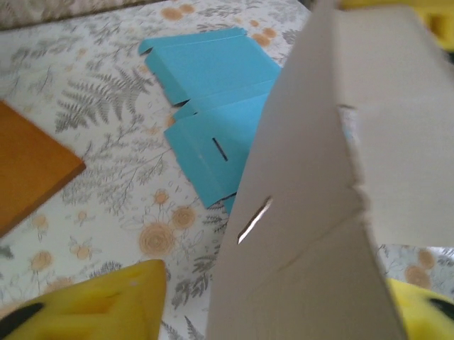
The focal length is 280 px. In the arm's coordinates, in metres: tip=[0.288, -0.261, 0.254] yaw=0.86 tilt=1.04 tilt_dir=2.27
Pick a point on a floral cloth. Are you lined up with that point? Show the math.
Floral cloth: pixel (74, 74)
Where the gripper would land if lowered straight down: (176, 320)
Error right in the image ~ -0.181 m
Error up in the image ~ 0.316 m
Image right, in the arm's axes = (cos(yaw), sin(yaw)) = (cos(0.86), sin(0.86)) = (0.652, 0.758)
Image up, in the arm's axes = (-sin(yaw), cos(yaw)) = (-0.758, 0.652)
Move = error right * image right + error up * image up = -0.181 * (0.652, 0.758) + 0.316 * (-0.758, 0.652) = (-0.358, 0.069) m
Goal = tip + move = (0.288, -0.261) + (-0.358, 0.069) = (-0.070, -0.192) m
Length of the move = sqrt((-0.358)**2 + 0.069**2) = 0.365 m
Lined up (within 0.02 m)? 0.365 >= 0.02, so no
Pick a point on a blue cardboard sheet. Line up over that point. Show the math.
Blue cardboard sheet: pixel (210, 142)
Where the gripper would land if lowered straight down: (176, 320)
Error right in the image ~ 0.023 m
Error up in the image ~ 0.216 m
Image right, in the arm's axes = (cos(yaw), sin(yaw)) = (cos(0.86), sin(0.86)) = (0.652, 0.758)
Image up, in the arm's axes = (-sin(yaw), cos(yaw)) = (-0.758, 0.652)
Move = error right * image right + error up * image up = 0.023 * (0.652, 0.758) + 0.216 * (-0.758, 0.652) = (-0.149, 0.158) m
Goal = tip + move = (0.288, -0.261) + (-0.149, 0.158) = (0.139, -0.103) m
Length of the move = sqrt((-0.149)**2 + 0.158**2) = 0.217 m
Already lined up (within 0.02 m)? 0.217 >= 0.02, so no
